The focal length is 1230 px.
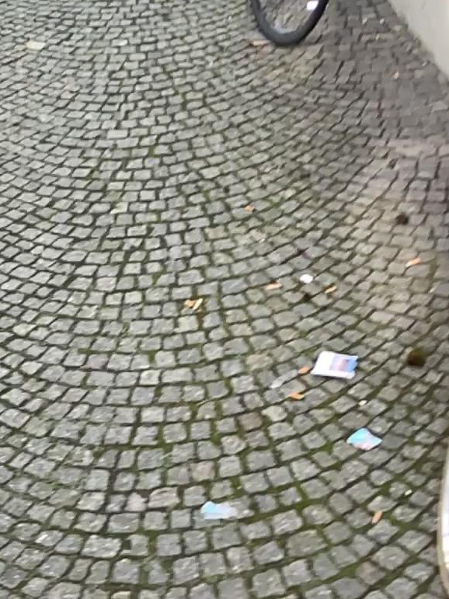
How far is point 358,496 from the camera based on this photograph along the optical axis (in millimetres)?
2578

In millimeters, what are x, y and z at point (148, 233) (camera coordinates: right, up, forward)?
(-220, 190, 3570)

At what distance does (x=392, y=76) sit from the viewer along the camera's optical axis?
14.1ft

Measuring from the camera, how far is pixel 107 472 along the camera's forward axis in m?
2.72

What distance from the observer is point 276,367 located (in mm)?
2977

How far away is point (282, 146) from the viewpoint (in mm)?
3942

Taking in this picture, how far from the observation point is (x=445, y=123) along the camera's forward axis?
3955 millimetres

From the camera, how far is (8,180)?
3905 millimetres

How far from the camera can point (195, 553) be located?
2.49 meters

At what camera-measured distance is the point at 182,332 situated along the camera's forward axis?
10.3 feet
